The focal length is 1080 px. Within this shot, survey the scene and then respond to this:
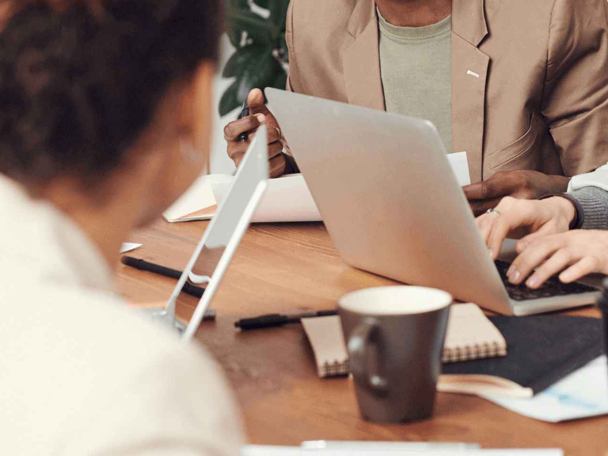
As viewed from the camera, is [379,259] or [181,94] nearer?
[181,94]

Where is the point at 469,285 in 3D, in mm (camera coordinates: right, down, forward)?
(180, 62, 1167)

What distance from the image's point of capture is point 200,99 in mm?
648

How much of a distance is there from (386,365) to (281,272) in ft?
1.96

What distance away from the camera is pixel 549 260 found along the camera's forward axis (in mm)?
1243

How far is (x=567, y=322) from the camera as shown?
42.7 inches

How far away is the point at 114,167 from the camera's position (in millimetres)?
611

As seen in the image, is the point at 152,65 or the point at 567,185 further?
the point at 567,185

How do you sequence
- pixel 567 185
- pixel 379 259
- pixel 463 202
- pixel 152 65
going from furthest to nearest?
pixel 567 185 → pixel 379 259 → pixel 463 202 → pixel 152 65

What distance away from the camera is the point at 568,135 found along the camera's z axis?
214 centimetres

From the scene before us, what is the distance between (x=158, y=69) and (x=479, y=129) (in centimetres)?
166

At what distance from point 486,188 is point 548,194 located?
163mm

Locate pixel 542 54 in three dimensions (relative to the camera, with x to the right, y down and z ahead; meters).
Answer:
(0.47, -0.34, 2.09)

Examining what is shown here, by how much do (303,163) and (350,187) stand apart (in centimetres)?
10

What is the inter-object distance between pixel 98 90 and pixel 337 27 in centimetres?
176

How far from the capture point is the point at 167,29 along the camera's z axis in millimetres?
599

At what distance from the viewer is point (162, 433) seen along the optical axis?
0.44 m

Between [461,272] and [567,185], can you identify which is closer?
[461,272]

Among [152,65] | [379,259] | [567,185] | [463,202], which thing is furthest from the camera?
[567,185]

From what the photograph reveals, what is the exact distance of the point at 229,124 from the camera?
1.87 metres

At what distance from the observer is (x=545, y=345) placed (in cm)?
101

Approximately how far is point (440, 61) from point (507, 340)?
4.14 feet

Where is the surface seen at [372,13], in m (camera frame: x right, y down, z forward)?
(0.14, -0.45, 2.25)
